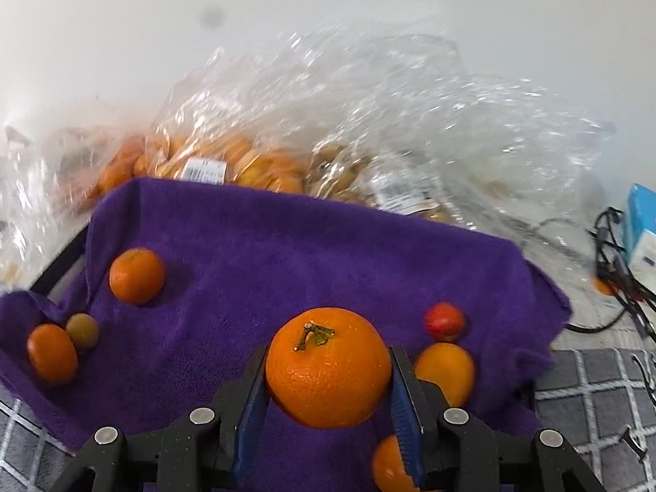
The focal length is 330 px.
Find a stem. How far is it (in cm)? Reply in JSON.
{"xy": [322, 335], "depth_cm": 9.5}
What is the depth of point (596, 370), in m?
0.159
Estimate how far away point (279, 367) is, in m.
0.093
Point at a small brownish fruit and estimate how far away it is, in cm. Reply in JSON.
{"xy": [82, 330], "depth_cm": 16.1}
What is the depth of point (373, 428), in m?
0.147
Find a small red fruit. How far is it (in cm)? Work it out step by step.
Position in the image: (443, 321)
Edge pixels: (430, 336), (458, 309)
Span in pixels = √((458 - 430)² + (336 - 309)²) = 39 px
Actual span ≈ 2.2 cm
Distance = focal length · actual span / span in pixels = 330 · 2.2 / 39 = 18.6 cm
